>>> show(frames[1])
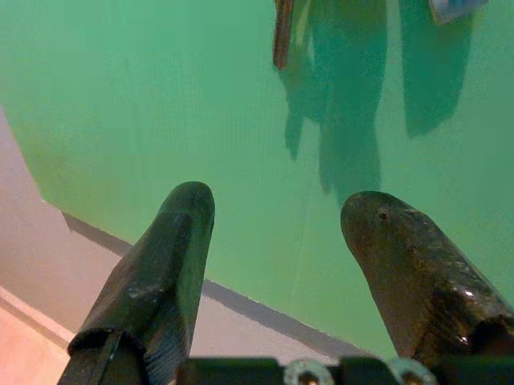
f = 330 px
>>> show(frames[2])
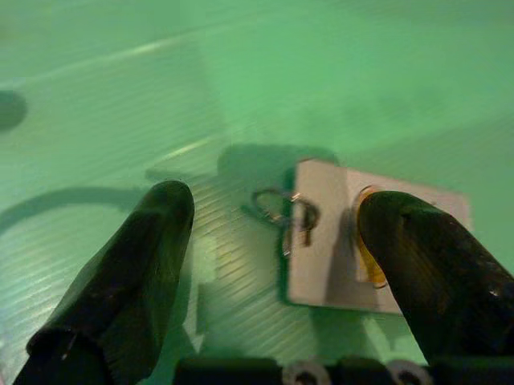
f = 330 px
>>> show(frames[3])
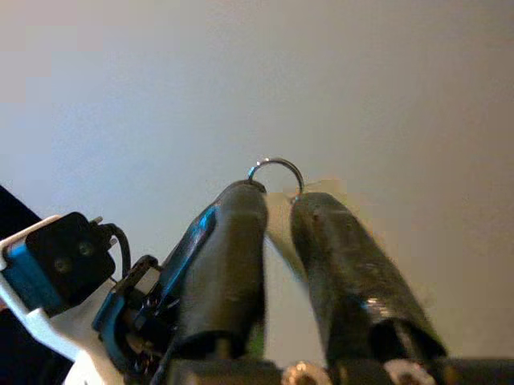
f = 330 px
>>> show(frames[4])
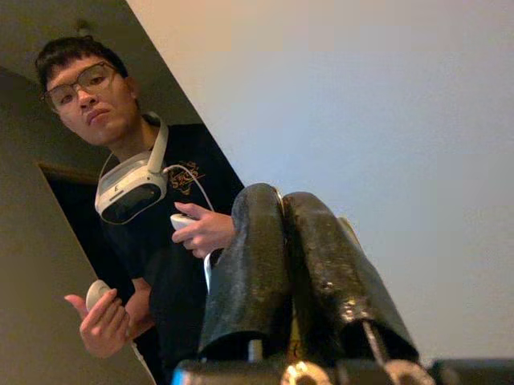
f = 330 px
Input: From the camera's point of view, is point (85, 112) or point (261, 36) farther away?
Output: Point (85, 112) is farther.
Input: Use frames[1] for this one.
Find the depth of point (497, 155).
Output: Point (497, 155) sits about 14.2 centimeters away.
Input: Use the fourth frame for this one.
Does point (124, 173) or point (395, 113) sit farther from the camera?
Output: Point (124, 173) is further away.
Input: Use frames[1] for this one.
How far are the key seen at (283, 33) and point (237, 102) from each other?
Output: Looks like 5.1 centimeters.
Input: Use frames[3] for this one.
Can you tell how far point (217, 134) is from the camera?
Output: It's 50.3 centimeters away.
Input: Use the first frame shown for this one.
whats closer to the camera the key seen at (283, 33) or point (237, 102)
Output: It looks like the key seen at (283, 33) is nearer.
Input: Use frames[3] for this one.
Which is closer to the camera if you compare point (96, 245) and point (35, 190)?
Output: Point (96, 245) is closer.
